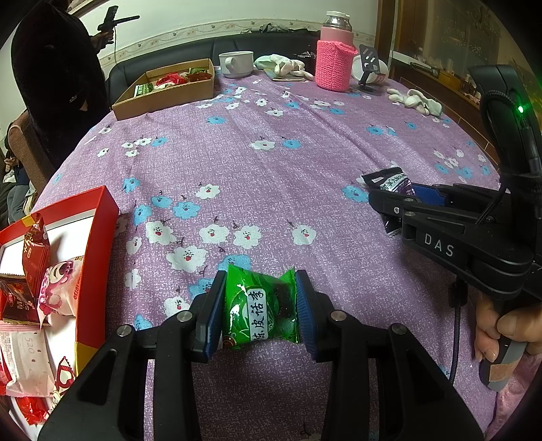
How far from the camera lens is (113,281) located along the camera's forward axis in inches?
4.68

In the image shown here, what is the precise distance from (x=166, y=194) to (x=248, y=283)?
121mm

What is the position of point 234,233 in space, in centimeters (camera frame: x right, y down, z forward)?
(-1.9, 0.7, 14.9)

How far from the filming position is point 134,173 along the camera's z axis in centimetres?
19.1

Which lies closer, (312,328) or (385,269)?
(312,328)

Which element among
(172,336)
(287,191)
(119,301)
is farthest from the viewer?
(287,191)

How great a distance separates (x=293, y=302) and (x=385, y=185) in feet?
0.413

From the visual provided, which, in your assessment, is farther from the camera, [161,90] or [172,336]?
[161,90]

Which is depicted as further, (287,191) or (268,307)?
(287,191)

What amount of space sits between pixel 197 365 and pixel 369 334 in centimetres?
8.9

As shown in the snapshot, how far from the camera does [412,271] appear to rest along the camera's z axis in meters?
0.124

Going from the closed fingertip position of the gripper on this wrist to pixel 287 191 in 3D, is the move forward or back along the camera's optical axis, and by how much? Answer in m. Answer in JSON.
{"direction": "forward", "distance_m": 0.044}

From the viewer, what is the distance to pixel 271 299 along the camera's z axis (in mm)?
98

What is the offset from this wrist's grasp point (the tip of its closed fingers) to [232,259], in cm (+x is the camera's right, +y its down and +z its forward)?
(-1.9, -1.1, 0.6)

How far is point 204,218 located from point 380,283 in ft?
0.453

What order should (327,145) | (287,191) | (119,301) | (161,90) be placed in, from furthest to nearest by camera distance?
1. (161,90)
2. (327,145)
3. (287,191)
4. (119,301)

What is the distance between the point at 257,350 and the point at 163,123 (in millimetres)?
309

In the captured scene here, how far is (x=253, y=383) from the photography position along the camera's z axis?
0.087m

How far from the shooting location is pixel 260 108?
27.6 centimetres

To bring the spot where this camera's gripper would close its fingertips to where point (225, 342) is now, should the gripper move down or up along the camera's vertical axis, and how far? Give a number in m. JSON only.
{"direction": "down", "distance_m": 0.021}

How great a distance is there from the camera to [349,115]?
0.876 feet

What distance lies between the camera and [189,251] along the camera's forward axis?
13.9 cm

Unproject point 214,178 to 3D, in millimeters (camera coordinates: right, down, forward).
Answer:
(-43, -40, 184)

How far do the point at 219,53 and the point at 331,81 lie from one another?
1.138 m

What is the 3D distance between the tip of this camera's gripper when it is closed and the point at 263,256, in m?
0.014

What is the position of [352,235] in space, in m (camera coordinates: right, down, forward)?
(0.068, 0.009, 0.147)

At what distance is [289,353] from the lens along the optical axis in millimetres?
98
